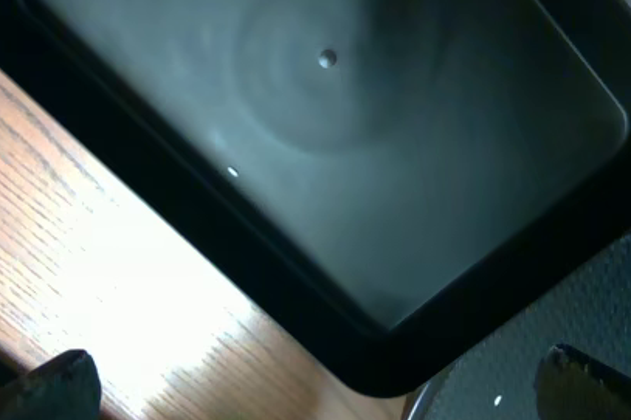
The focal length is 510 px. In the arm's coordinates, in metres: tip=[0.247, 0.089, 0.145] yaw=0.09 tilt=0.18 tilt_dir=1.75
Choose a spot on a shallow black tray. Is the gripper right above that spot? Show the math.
Shallow black tray: pixel (374, 92)
Spot straight below the gripper: (321, 178)
Offset right in the image ≈ 0.024 m
Offset up in the image ≈ 0.042 m
Image right, in the arm's axes = (cos(yaw), sin(yaw)) = (cos(0.09), sin(0.09)) = (0.996, 0.090)
Image up, in the arm's axes = (-sin(yaw), cos(yaw)) = (-0.090, 0.996)
Move = offset right × image right + offset up × image up = 0.024 × (0.996, 0.090) + 0.042 × (-0.090, 0.996) = (0.020, 0.044) m
Target = tip + move = (0.247, 0.089) + (0.020, 0.044) = (0.267, 0.133) m
Distance to move = √(0.020² + 0.044²) = 0.048 m
Lined up (within 0.02 m)? 0.048 ≥ 0.02, so no
